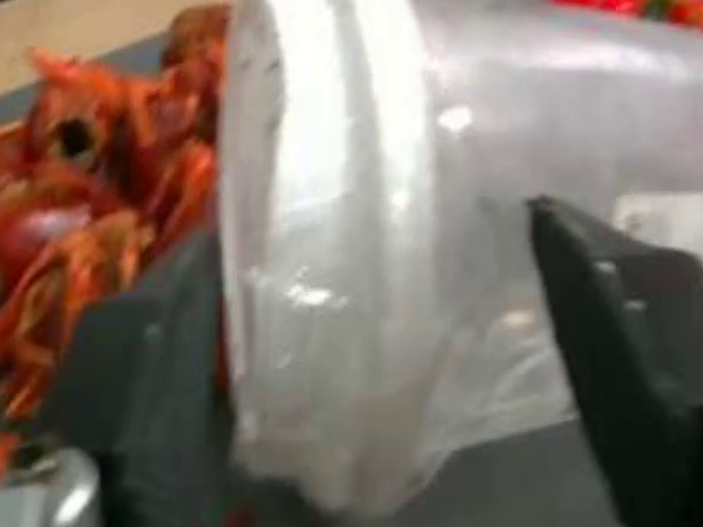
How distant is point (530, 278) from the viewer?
13.1 cm

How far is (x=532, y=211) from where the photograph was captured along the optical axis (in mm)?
124

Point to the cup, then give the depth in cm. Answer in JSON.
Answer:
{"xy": [503, 173], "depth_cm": 12.7}

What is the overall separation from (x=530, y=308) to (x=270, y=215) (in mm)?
48

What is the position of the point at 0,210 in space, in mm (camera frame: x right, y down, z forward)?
(-98, -11, 210)

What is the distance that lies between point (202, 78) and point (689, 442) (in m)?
0.216

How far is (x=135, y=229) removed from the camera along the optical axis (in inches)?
7.83

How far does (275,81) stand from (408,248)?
0.093 feet

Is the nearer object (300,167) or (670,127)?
(300,167)

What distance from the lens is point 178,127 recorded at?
0.245m

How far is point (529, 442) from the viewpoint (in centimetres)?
19.0

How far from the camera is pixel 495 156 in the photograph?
4.99 inches

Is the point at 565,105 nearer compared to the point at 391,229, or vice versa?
the point at 391,229

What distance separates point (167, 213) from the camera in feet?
0.704

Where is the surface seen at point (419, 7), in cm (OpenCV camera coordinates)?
(1.2, -3.3, 13.1)

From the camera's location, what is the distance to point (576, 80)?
13.7 centimetres

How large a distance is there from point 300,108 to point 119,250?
3.67 inches
